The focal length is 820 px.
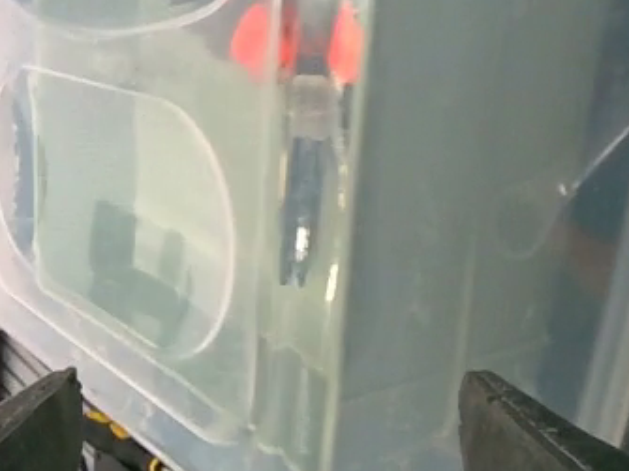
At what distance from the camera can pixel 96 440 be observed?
0.71 meters

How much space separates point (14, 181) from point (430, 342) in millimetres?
151

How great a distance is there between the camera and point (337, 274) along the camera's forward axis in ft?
0.58

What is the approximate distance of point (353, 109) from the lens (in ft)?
0.55

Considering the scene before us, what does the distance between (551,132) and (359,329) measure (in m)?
0.07

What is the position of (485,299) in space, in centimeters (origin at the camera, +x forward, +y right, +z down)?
(20.5, 4.3, 1.6)

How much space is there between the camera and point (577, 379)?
238 millimetres

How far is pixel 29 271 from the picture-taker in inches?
10.30

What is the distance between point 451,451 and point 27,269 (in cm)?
14.7

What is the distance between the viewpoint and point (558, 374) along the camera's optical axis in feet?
0.77

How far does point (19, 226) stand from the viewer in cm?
26.4

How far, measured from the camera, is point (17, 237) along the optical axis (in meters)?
0.27

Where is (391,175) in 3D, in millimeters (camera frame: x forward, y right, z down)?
(174, 16, -12)

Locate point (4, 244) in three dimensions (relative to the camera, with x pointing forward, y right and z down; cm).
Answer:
(27.1, -10.5, 0.3)

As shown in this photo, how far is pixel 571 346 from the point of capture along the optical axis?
9.24 inches

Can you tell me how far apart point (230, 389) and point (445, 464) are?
60 mm

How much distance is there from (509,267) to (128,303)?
0.346 ft
